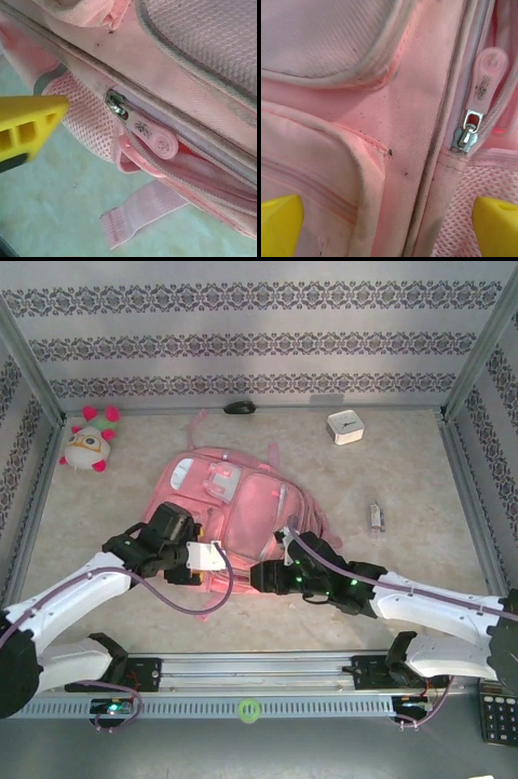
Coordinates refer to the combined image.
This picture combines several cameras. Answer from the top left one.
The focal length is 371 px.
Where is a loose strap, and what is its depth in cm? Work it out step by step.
Location: (142, 212)
Endpoints: (130, 195), (148, 224)
Apparent size = √((148 - 130)² + (224 - 195)²) = 34 px
True size ≈ 2.5 cm
Distance from the camera = focal length · true size / apparent size = 371 · 2.5 / 34 = 27.3 cm
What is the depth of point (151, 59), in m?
0.167
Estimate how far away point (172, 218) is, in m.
0.239
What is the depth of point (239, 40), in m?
0.126
